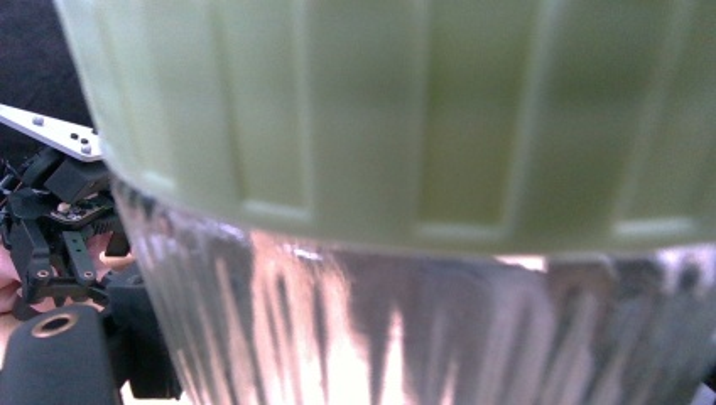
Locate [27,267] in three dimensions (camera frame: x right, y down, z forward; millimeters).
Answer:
(-210, 42, 232)

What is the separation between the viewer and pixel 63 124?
0.252 m

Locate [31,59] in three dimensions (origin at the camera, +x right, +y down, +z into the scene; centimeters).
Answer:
(-81.8, -35.7, 91.6)

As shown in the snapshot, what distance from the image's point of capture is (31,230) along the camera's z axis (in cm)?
23.9

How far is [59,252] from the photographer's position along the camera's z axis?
0.240 m

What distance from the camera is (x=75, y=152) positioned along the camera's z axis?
24.6 cm

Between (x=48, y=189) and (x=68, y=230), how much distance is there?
31mm

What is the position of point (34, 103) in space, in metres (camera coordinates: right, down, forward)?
(-0.833, -0.254, 0.941)

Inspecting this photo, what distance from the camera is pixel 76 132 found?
0.253 meters

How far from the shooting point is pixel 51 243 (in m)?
0.244

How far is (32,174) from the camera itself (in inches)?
9.74

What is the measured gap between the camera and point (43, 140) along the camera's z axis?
0.241 m

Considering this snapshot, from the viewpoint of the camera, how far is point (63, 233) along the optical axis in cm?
24.9
